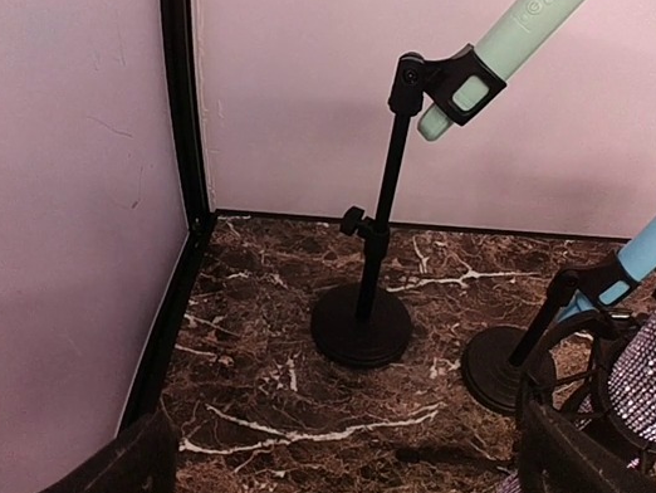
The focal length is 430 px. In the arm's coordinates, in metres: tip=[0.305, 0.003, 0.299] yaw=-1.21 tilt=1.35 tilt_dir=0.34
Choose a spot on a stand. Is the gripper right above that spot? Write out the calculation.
Stand: at (361, 326)
Spot straight below the gripper: below the image
Offset right in the image: about 0.044 m
Offset up in the image: about 0.250 m
Image right, in the arm's axes = (cos(yaw), sin(yaw)) = (cos(-1.21), sin(-1.21)) = (0.353, -0.936)
Image up, in the arm's axes = (-sin(yaw), cos(yaw)) = (0.936, 0.353)
Move = offset right * image right + offset up * image up = 0.044 * (0.353, -0.936) + 0.250 * (0.936, 0.353) = (0.250, 0.047) m
New position = tip + move = (0.305, 0.003) + (0.250, 0.047) = (0.555, 0.050) m
Length of the move = sqrt(0.250^2 + 0.047^2) = 0.254 m
Lined up (within 0.02 m)? 0.254 >= 0.02, so no
